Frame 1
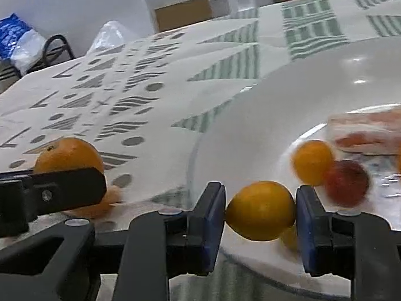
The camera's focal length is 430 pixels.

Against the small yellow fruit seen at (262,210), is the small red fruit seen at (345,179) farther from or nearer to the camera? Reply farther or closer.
farther

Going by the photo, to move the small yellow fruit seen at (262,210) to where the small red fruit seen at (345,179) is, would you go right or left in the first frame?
right

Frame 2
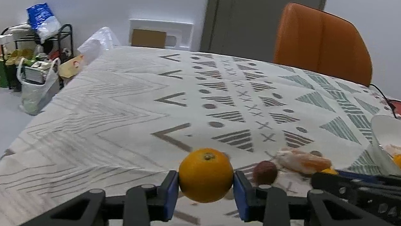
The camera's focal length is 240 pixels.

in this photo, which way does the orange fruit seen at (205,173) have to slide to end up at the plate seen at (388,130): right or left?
right

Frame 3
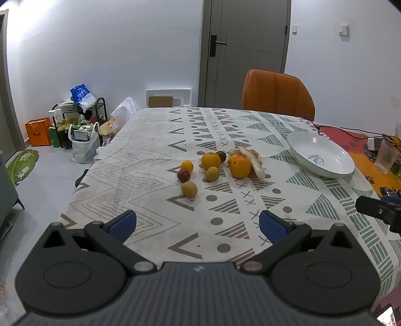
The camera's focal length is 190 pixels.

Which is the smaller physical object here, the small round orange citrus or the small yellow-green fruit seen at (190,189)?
small yellow-green fruit

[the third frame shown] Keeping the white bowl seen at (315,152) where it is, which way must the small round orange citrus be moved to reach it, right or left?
right

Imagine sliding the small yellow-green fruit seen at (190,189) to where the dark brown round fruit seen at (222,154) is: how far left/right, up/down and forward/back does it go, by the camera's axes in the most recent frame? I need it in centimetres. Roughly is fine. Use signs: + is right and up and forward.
(6, 6, 9)

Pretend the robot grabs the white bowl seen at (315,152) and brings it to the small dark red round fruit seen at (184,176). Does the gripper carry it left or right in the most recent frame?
left

